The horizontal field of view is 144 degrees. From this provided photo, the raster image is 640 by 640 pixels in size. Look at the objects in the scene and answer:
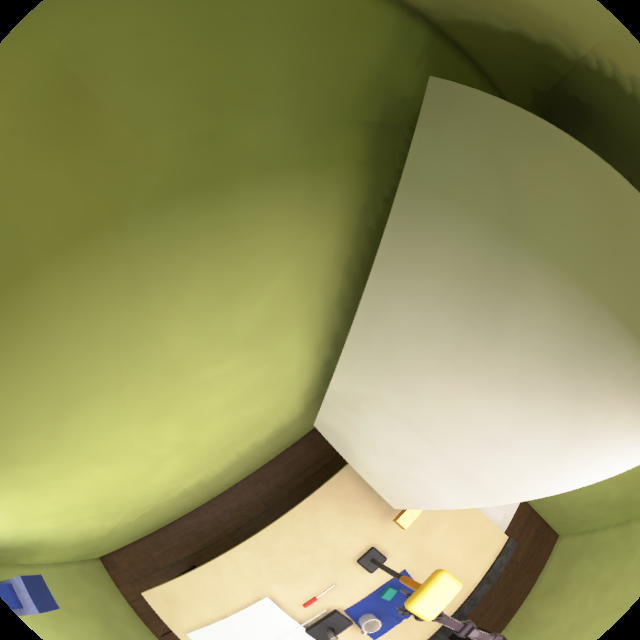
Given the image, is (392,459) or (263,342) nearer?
(263,342)

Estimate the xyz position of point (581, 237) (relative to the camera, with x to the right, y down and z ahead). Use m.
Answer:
(0.294, -0.093, 0.167)

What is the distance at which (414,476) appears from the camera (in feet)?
2.313

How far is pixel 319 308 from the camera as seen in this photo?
683 millimetres

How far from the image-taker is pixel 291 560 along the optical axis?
899 millimetres

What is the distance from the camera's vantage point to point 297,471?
6.224 feet

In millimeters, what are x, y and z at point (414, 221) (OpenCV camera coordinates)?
(143, -149, 348)

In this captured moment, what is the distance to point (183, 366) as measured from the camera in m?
0.448

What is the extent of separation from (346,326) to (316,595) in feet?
4.673

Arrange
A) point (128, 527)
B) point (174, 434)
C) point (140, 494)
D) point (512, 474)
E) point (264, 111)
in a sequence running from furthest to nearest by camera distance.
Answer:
1. point (128, 527)
2. point (140, 494)
3. point (174, 434)
4. point (512, 474)
5. point (264, 111)

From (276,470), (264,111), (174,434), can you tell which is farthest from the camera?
(276,470)

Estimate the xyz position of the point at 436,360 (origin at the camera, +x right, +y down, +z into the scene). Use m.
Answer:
(0.218, 0.076, 0.440)

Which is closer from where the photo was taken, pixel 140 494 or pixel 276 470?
pixel 140 494

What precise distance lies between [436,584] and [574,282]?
2.902ft

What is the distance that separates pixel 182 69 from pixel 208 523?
96.72 inches

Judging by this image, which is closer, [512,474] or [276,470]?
[512,474]

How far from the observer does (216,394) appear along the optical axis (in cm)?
60.8

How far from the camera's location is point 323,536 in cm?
100.8

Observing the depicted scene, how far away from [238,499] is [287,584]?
1006mm

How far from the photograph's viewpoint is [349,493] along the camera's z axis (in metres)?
1.180

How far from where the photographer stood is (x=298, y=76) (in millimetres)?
215

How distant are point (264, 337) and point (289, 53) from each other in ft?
1.806

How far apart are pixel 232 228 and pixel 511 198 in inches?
14.59
